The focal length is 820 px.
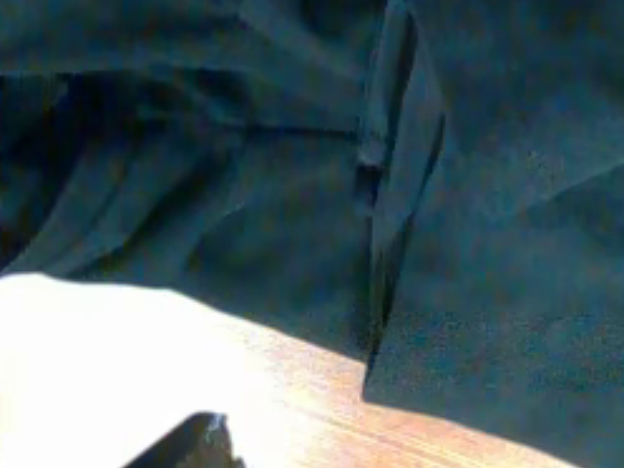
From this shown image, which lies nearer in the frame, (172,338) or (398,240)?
(398,240)

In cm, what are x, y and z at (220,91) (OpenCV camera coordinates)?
(-3.0, -4.8, 28.0)

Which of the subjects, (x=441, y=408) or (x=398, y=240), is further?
(x=441, y=408)

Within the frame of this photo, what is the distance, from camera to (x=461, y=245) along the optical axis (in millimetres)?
258

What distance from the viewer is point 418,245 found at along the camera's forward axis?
0.863 feet

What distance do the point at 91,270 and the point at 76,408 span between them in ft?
0.374

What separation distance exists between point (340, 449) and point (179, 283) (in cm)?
9.3

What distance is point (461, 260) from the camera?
261mm

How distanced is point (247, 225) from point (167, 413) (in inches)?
4.45

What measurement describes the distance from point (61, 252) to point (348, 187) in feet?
0.321

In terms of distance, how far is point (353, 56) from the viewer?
25.0cm

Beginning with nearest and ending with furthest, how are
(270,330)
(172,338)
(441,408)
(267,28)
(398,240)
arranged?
(267,28)
(398,240)
(441,408)
(270,330)
(172,338)

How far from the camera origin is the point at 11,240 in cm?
29.0

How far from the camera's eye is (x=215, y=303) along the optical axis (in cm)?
31.6

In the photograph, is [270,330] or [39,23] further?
[270,330]

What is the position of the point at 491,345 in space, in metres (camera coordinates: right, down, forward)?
(0.061, 0.037, 0.272)

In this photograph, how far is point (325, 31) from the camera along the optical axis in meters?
0.252

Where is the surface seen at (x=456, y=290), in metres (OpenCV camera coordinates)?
(0.048, 0.018, 0.267)

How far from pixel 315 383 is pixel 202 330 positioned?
0.052 meters

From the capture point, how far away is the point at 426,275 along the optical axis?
0.267m

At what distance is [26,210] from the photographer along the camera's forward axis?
0.289 m

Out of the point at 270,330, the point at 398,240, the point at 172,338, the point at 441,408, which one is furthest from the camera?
the point at 172,338

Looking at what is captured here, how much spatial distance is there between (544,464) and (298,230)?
0.404 ft
